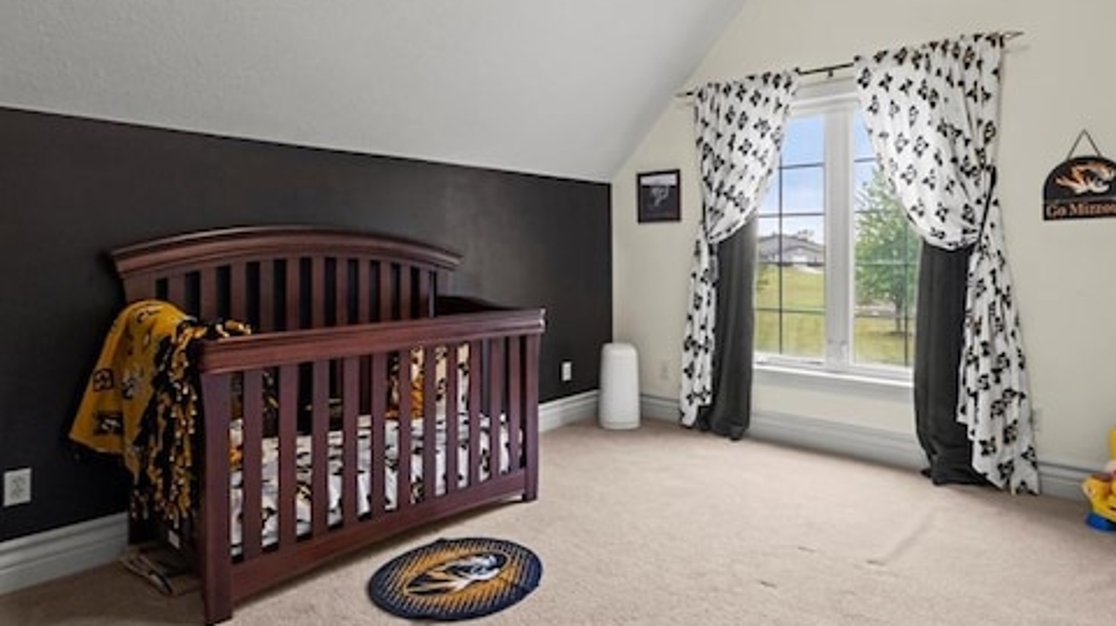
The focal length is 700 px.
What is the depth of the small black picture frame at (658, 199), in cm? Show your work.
Edges: (658, 170), (658, 223)
True span ~ 33.6 cm
Apparent span = 223 - 170 = 53 px
Depth = focal length * true span / apparent span = 700 * 33.6 / 53 = 443.8 cm
